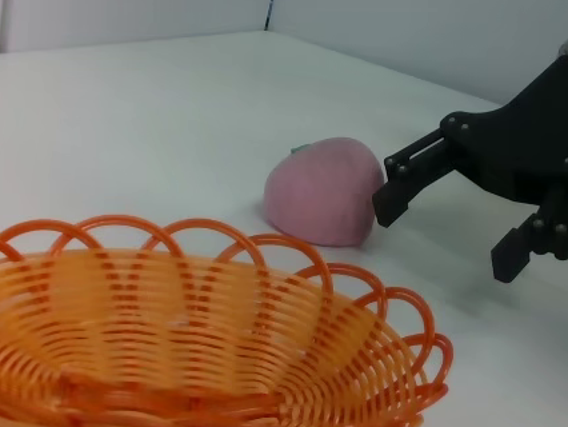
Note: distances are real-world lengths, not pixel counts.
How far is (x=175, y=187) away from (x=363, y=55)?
471 mm

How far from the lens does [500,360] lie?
1.230ft

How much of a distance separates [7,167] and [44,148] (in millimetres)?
35

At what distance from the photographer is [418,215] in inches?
20.04

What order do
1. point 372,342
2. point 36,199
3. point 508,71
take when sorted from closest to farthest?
1. point 372,342
2. point 36,199
3. point 508,71

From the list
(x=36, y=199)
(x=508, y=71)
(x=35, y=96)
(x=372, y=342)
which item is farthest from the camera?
(x=508, y=71)

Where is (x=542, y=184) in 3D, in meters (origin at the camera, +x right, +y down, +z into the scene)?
(0.121, -0.014, 0.380)

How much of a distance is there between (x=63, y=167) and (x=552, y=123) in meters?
0.264

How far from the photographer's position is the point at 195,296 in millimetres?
321

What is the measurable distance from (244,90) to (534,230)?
0.359m

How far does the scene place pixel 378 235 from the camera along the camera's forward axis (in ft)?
1.529

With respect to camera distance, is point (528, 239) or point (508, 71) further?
point (508, 71)

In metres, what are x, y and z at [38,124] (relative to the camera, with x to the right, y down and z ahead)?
(-0.152, -0.055, 0.509)

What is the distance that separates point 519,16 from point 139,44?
37.6 centimetres

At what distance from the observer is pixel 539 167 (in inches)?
14.66

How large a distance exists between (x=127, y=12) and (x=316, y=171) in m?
0.347

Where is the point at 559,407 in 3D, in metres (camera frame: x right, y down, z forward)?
(0.118, 0.083, 0.353)

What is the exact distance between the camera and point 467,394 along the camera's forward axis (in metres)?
0.347

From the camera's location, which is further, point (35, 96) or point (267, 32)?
point (267, 32)

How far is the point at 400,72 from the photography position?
87.2 cm

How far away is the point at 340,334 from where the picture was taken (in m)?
0.311

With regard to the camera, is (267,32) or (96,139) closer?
(96,139)

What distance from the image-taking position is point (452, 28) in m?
0.836
